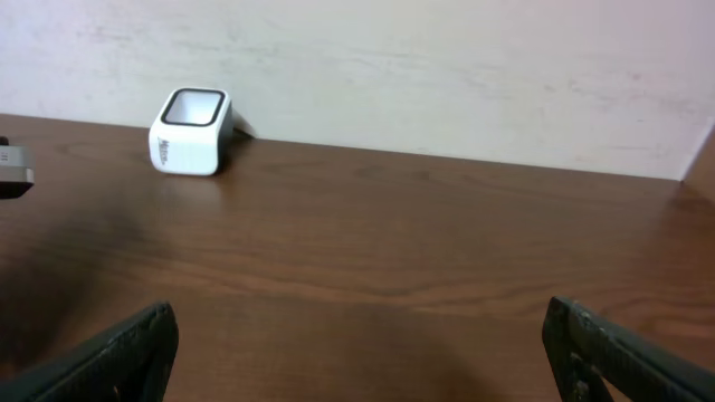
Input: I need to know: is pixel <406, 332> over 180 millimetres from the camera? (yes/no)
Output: Yes
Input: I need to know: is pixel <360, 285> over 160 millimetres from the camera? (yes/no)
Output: Yes
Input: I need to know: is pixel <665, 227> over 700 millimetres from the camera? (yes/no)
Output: No
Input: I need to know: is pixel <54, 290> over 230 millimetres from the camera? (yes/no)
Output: Yes
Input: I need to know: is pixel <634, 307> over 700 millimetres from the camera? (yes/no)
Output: No
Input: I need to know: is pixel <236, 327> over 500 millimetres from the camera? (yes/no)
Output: No
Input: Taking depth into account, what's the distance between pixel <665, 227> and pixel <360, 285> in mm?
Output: 427 millimetres
